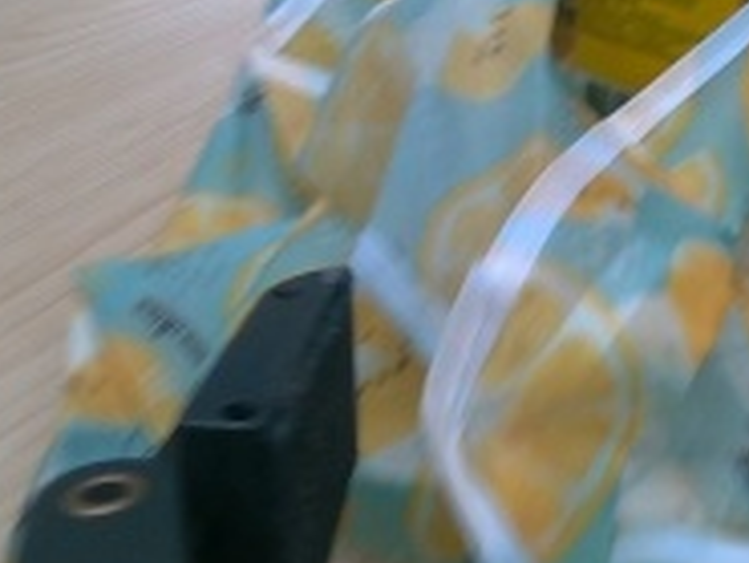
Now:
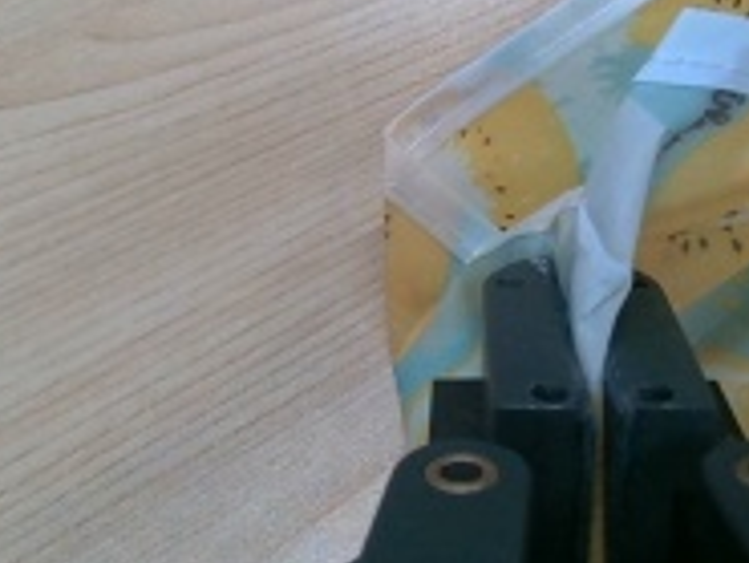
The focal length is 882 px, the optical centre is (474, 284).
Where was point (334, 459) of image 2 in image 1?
[140, 197]
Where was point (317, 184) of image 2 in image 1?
[136, 89]
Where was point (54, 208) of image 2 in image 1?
out of view
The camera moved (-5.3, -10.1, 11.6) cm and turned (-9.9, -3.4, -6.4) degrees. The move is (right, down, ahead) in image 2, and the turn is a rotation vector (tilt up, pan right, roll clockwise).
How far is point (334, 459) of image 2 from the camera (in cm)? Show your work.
Match in image 1: (140, 197)
Lens distortion: small
Without the rotation = (140, 197) rotated by (9.9, 3.4, 6.4) degrees = (208, 8)
Shift in y = 8 - 459 = -451 px
Pixels from centre = 8 - 284 = -276 px
Depth = (focal length × move down - pixels from centre × move ahead) / shift = (882 × (-10.1) - (-276) × 11.6) / (-451) = (-8908.2 - (-3201.6)) / (-451) = -5706.6 / (-451) = 12.7 cm
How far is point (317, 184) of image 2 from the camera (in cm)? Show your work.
Match in image 1: (136, 89)
Lens distortion: small
Without the rotation = (136, 89) rotated by (9.9, 3.4, 6.4) degrees = (210, -109)
Shift in y = -109 - 184 = -293 px
Pixels from centre = -109 - 284 = -393 px
Depth = (focal length × move down - pixels from centre × move ahead) / shift = (882 × (-10.1) - (-393) × 11.6) / (-293) = (-8908.2 - (-4558.8)) / (-293) = -4349.4 / (-293) = 14.8 cm
